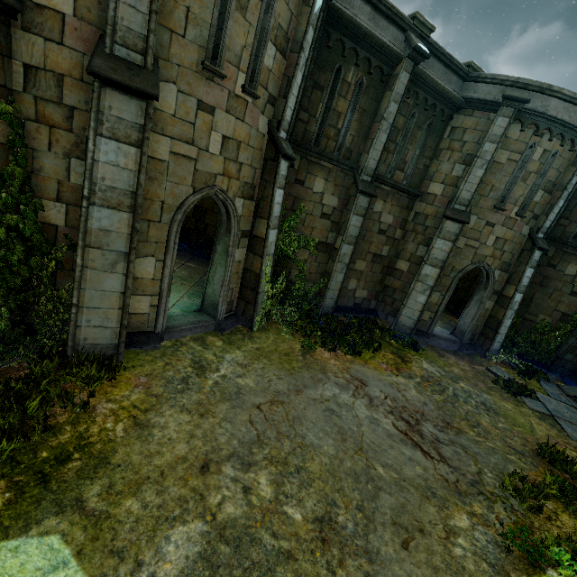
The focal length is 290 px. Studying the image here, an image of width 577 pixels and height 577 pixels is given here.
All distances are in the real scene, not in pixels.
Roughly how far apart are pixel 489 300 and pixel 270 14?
532 inches

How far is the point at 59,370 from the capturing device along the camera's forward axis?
5410 mm

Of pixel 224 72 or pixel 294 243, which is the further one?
pixel 294 243

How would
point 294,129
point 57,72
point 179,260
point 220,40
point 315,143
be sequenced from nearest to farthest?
point 57,72 → point 220,40 → point 294,129 → point 315,143 → point 179,260

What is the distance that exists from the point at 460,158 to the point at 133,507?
1461 centimetres

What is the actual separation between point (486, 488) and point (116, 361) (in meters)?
8.03

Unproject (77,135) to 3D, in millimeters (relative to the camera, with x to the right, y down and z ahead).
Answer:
(-3862, -2804, 5293)

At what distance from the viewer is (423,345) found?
38.7 feet

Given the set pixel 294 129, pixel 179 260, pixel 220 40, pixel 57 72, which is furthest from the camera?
pixel 179 260

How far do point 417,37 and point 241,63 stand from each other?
7.21m

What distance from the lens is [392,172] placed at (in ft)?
38.5

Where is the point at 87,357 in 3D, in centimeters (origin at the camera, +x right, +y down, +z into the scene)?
(-400, 137, 573)

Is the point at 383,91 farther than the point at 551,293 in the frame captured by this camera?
No

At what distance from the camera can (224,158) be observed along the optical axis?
6.83m

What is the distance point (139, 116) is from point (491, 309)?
15.3 metres

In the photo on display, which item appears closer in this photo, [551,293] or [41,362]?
[41,362]

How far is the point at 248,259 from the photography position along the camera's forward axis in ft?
29.0

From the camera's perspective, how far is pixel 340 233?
11.4 metres

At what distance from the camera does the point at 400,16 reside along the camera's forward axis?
29.6 feet

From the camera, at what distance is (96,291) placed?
18.6 ft

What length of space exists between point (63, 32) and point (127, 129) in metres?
1.72

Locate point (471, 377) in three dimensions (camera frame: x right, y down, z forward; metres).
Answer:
(7.23, 3.50, 11.37)

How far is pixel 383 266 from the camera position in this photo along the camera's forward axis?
1337 cm
